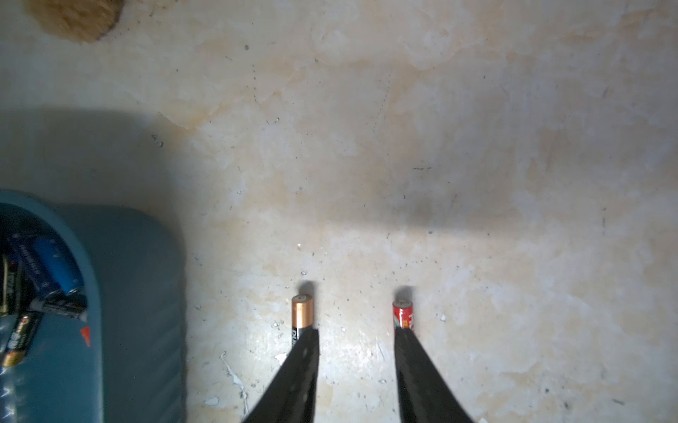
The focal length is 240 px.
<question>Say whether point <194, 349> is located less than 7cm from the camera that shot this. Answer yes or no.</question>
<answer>no</answer>
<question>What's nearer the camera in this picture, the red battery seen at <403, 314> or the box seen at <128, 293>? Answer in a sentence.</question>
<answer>When the red battery seen at <403, 314> and the box seen at <128, 293> are compared by distance to the camera, the closer is the box.</answer>
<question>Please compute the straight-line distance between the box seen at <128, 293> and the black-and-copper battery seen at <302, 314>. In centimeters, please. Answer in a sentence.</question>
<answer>distance from the box seen at <128, 293> to the black-and-copper battery seen at <302, 314> is roughly 9.3cm</answer>
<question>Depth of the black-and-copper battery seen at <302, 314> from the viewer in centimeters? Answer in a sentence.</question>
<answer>In camera coordinates, the black-and-copper battery seen at <302, 314> has a depth of 15.6cm.</answer>
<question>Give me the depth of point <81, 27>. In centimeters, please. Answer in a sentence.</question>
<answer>The camera sees point <81, 27> at a depth of 15.3cm.</answer>
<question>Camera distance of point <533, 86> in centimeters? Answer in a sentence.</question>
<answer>Point <533, 86> is at a depth of 15.6cm.</answer>
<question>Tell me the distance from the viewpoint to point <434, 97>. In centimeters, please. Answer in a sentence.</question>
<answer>Looking through the camera, point <434, 97> is about 16.0cm away.</answer>
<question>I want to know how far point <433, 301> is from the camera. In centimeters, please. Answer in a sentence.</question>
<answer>From where the picture was taken, point <433, 301> is about 16.3cm away.</answer>
